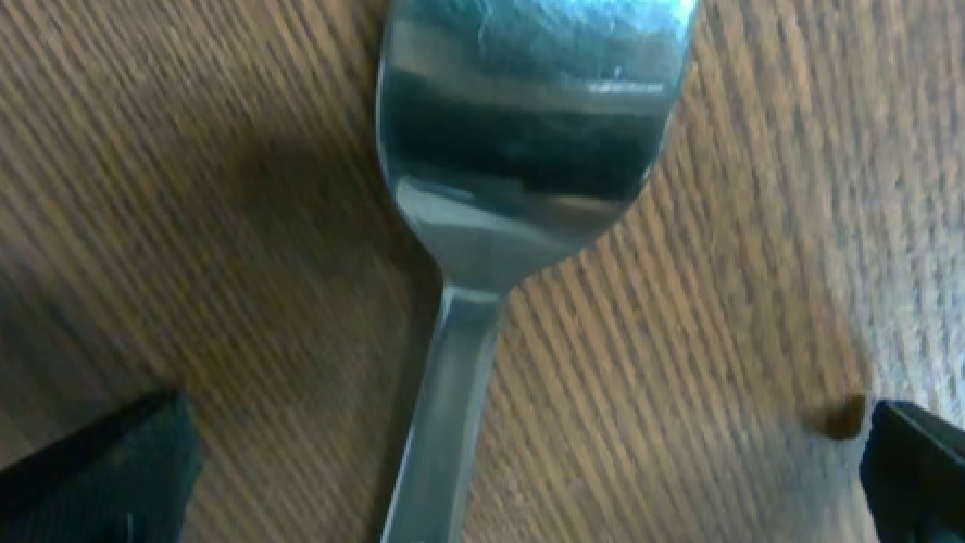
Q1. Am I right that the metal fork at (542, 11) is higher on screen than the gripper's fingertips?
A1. yes

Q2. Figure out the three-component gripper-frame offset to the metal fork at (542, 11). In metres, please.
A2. 0.00 m right; 0.06 m up; 0.00 m back

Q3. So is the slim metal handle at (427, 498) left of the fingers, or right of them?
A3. left

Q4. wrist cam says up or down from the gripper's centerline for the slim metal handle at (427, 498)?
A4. down

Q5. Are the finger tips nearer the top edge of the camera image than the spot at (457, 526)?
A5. yes

